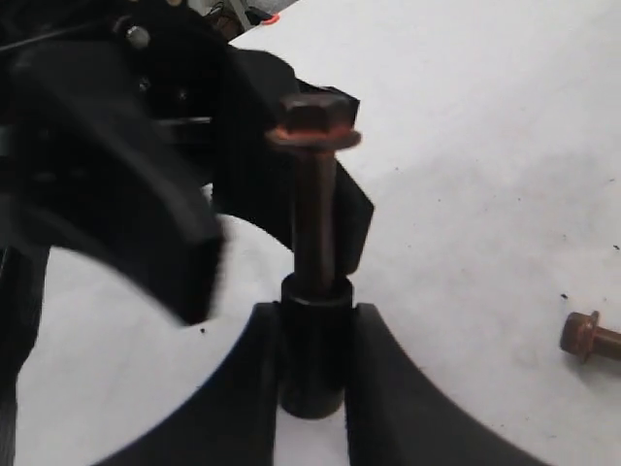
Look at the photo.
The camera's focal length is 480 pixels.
<question>Is the black cylindrical sleeve near [313, 325] set back farther from the camera than the point at [220, 324]?</question>
<answer>No</answer>
<question>From where this photo was taken, how far away is the point at [83, 381] in cm? Reply in plain English.</question>
<answer>The distance between the lens and the point at [83, 381] is 29.1 cm.</answer>
<question>Which lies at a shorter distance from the camera: the point at [109, 447] or the point at [158, 317]? Reply in plain English.</question>
<answer>Of the point at [109, 447] and the point at [158, 317], the shallower in depth is the point at [109, 447].</answer>
